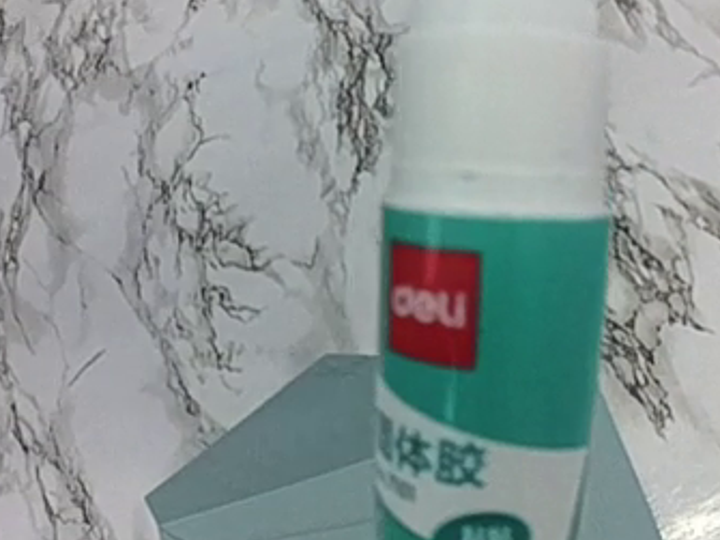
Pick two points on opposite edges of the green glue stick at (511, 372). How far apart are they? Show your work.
Physical size: about 1.7 cm
Edges: (382, 368), (597, 376)
Apparent size = sqrt((597 - 382)^2 + (376 - 368)^2) = 215 px
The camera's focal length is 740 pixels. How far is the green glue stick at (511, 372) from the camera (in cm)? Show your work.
Distance = focal length * physical size / apparent size = 740 * 1.7 / 215 = 5.9 cm
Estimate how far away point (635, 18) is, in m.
0.437
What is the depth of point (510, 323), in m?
0.055
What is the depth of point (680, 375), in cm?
33.7
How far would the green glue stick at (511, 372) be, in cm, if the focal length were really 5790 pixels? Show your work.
Distance = focal length * physical size / apparent size = 5790 * 1.7 / 215 = 45.8 cm
